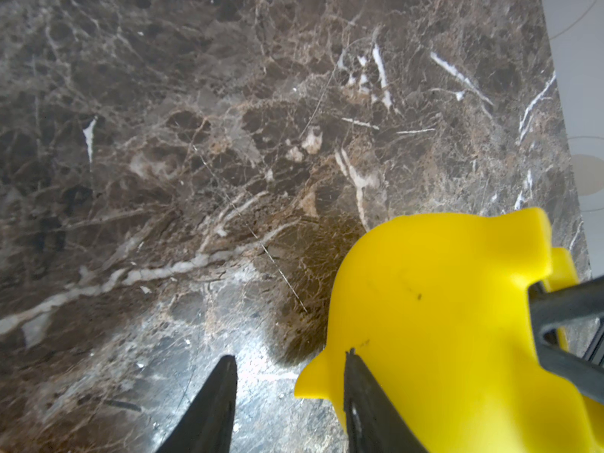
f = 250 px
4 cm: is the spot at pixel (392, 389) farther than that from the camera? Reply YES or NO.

YES

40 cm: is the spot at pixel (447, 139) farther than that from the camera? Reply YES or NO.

NO

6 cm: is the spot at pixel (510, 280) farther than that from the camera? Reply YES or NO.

YES

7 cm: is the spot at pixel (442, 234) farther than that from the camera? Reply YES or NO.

YES

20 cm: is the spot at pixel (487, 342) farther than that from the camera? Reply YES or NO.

NO

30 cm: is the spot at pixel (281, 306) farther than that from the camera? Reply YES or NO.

NO

